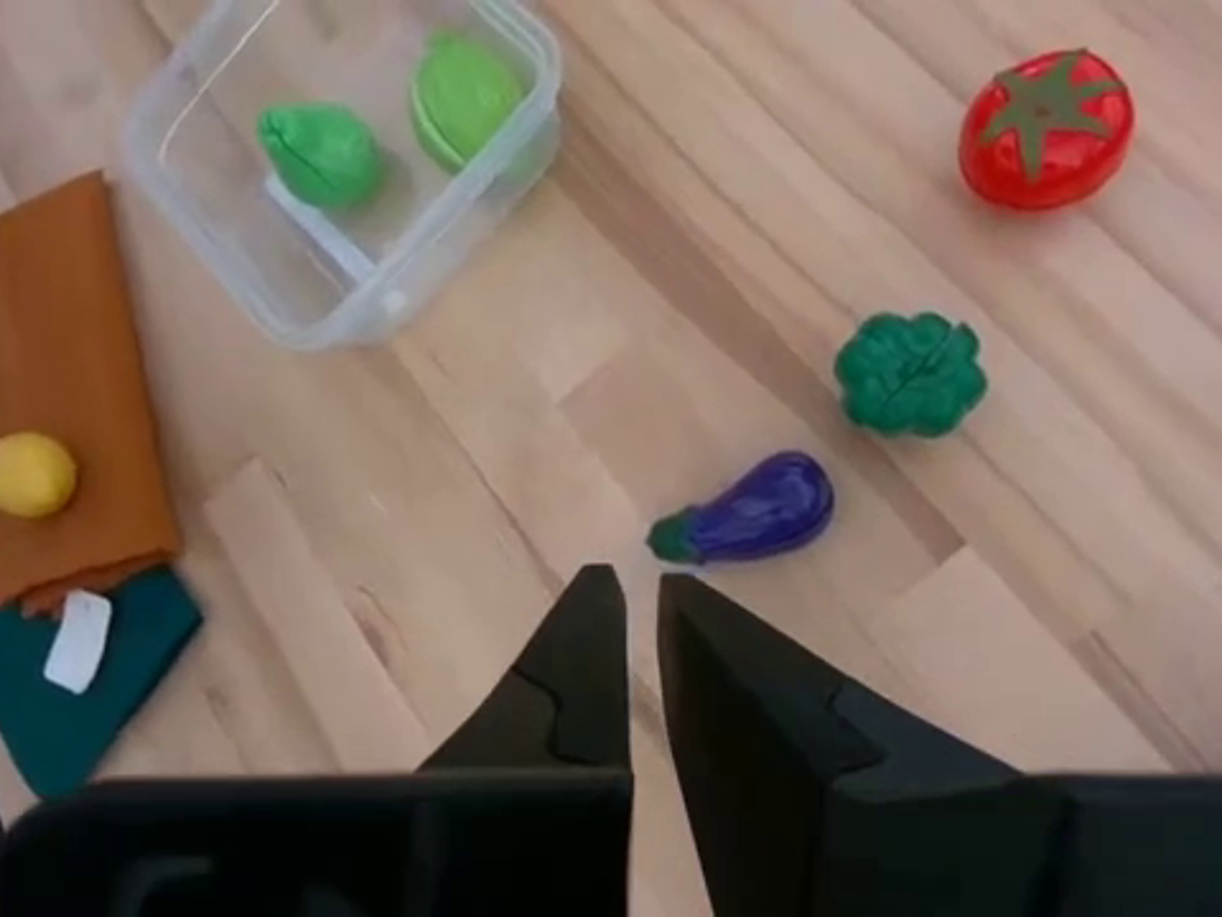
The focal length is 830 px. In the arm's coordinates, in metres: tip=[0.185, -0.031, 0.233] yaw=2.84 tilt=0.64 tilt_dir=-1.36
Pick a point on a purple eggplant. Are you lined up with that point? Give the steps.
Purple eggplant: at (765, 518)
Where the gripper would land if lowered straight down: (782, 621)
Offset right in the image ≈ -0.001 m
Offset up in the image ≈ 0.038 m
Image right, in the arm's axes = (cos(yaw), sin(yaw)) = (cos(2.84), sin(2.84)) = (-0.955, 0.297)
Image up, in the arm's axes = (-sin(yaw), cos(yaw)) = (-0.297, -0.955)
Move = offset right × image right + offset up × image up = -0.001 × (-0.955, 0.297) + 0.038 × (-0.297, -0.955) = (-0.010, -0.037) m
New position = tip + move = (0.185, -0.031) + (-0.010, -0.037) = (0.175, -0.068) m
Distance to move = √((-0.010)² + (-0.037)²) = 0.038 m
Lined up (within 0.02 m)? 0.038 ≥ 0.02, so no
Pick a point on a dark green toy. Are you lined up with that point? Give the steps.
Dark green toy: at (912, 378)
Where the gripper would land if lowered straight down: (782, 621)
Offset right in the image ≈ 0.052 m
Offset up in the image ≈ 0.080 m
Image right, in the arm's axes = (cos(yaw), sin(yaw)) = (cos(2.84), sin(2.84)) = (-0.955, 0.297)
Image up, in the arm's axes = (-sin(yaw), cos(yaw)) = (-0.297, -0.955)
Move = offset right × image right + offset up × image up = 0.052 × (-0.955, 0.297) + 0.080 × (-0.297, -0.955) = (-0.073, -0.061) m
New position = tip + move = (0.185, -0.031) + (-0.073, -0.061) = (0.112, -0.092) m
Distance to move = √((-0.073)² + (-0.061)²) = 0.095 m
Lined up (within 0.02 m)? 0.095 ≥ 0.02, so no
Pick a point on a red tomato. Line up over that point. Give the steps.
Red tomato: at (1047, 131)
Where the gripper would land if lowered straight down: (782, 621)
Offset right in the image ≈ 0.102 m
Offset up in the image ≈ 0.165 m
Image right, in the arm's axes = (cos(yaw), sin(yaw)) = (cos(2.84), sin(2.84)) = (-0.955, 0.297)
Image up, in the arm's axes = (-sin(yaw), cos(yaw)) = (-0.297, -0.955)
Move = offset right × image right + offset up × image up = 0.102 × (-0.955, 0.297) + 0.165 × (-0.297, -0.955) = (-0.146, -0.127) m
New position = tip + move = (0.185, -0.031) + (-0.146, -0.127) = (0.039, -0.158) m
Distance to move = √((-0.146)² + (-0.127)²) = 0.194 m
Lined up before the move (within 0.02 m)? 0.194 ≥ 0.02, so no
